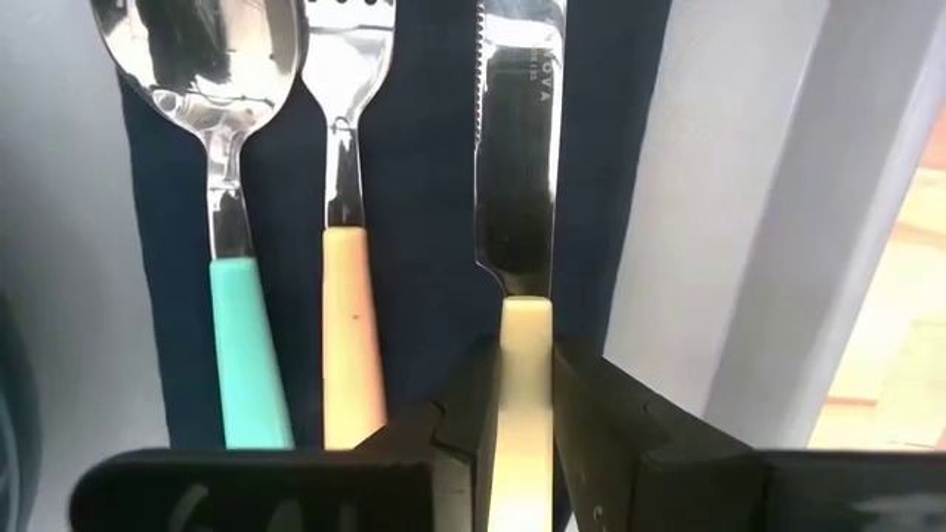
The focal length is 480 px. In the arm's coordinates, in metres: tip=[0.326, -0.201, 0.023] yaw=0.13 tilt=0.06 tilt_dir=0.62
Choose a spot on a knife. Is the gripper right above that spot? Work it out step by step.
Knife: pixel (516, 163)
Going straight down, the gripper lands at: (520, 349)
Gap right in the image ≈ -0.003 m
Gap up in the image ≈ 0.042 m
Image right, in the arm's axes = (cos(yaw), sin(yaw)) = (cos(0.13), sin(0.13)) = (0.992, 0.130)
Image up, in the arm's axes = (-sin(yaw), cos(yaw)) = (-0.130, 0.992)
Move = gap right × image right + gap up × image up = -0.003 × (0.992, 0.130) + 0.042 × (-0.130, 0.992) = (-0.008, 0.041) m
Goal = tip + move = (0.326, -0.201) + (-0.008, 0.041) = (0.318, -0.160) m
Distance to move = √((-0.008)² + 0.041²) = 0.042 m
Lined up (within 0.02 m)? 0.042 ≥ 0.02, so no
